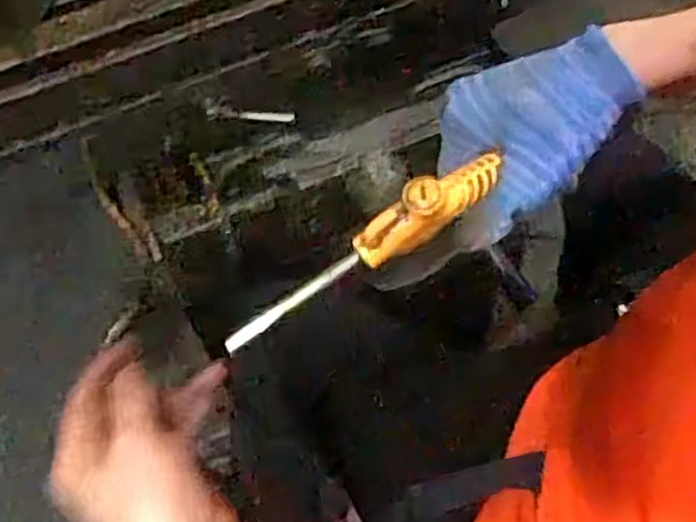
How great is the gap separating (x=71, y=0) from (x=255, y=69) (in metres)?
0.141

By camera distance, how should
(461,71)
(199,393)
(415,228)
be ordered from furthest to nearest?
(461,71) → (199,393) → (415,228)

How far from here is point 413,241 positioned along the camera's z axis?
1.257ft

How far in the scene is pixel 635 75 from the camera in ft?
1.274

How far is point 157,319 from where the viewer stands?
2.531ft

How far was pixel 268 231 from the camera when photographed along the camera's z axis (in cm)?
74.0

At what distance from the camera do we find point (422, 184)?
371 mm

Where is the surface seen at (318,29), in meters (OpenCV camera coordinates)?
(-0.023, -0.181, 0.605)

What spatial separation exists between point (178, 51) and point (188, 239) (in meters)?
0.213

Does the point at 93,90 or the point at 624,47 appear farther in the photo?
the point at 93,90

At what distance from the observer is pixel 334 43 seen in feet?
2.042

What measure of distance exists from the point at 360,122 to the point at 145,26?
0.222 meters

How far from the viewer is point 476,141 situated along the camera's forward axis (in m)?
0.397

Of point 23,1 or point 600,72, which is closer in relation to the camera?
point 600,72

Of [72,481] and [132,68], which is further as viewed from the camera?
[132,68]

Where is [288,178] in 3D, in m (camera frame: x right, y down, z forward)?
(-0.054, -0.075, 0.709)

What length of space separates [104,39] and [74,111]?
2.23 inches

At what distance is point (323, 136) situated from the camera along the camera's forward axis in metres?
0.700

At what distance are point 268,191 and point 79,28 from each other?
21.9 centimetres

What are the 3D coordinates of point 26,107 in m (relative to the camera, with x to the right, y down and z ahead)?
(-0.226, -0.108, 0.552)

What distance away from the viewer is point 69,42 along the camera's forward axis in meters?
0.561

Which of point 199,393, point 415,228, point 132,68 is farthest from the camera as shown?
point 132,68

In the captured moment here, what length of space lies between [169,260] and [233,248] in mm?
61
